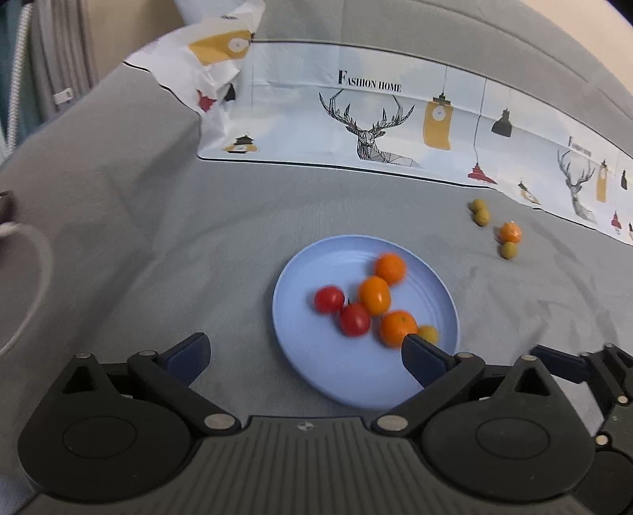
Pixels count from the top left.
### Of pixel (434, 279) and pixel (196, 121), which one is farther from the camera?
pixel (196, 121)

### How much is the distance from pixel (324, 327) to pixel (227, 287) (centimeters)? Just the number.
10.8

### How far is pixel (437, 201) from pixel (434, 279) (centimeters)? Just the number.
18.1

### Given pixel (437, 201) and pixel (119, 275), return the one farther from the camera.
pixel (437, 201)

### how far between pixel (520, 372) and pixel (119, 275)
(in centimeters) Just the number.
30.0

### Is it pixel (520, 372) or pixel (324, 327) that's closer to the camera?
pixel (520, 372)

### Distance of pixel (227, 287) from the lens (centimeters)? Just the number.
30.2

